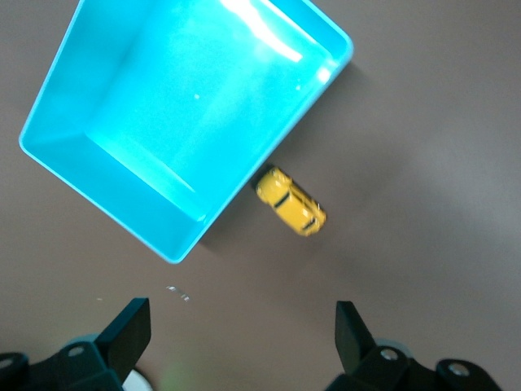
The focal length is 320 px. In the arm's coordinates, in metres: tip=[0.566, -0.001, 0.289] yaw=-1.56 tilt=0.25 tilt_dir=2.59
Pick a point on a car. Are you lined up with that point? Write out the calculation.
Car: at (292, 202)
Going straight down, the gripper lands at: (283, 184)
Offset right in the picture: about 0.013 m
Offset up in the picture: about -0.022 m
Picture right, in the arm's axes = (cos(yaw), sin(yaw)) = (cos(-1.56), sin(-1.56)) = (0.011, -1.000)
Picture up, in the arm's axes = (-sin(yaw), cos(yaw)) = (1.000, 0.011)
Move = offset right * picture right + offset up * picture up = 0.013 * (0.011, -1.000) + (-0.022) * (1.000, 0.011) = (-0.022, -0.013) m
Goal = tip + move = (0.566, -0.001) + (-0.022, -0.013) = (0.544, -0.014) m
Length of the move = sqrt((-0.022)^2 + (-0.013)^2) = 0.026 m
Lined up (within 0.02 m)? 0.026 >= 0.02, so no
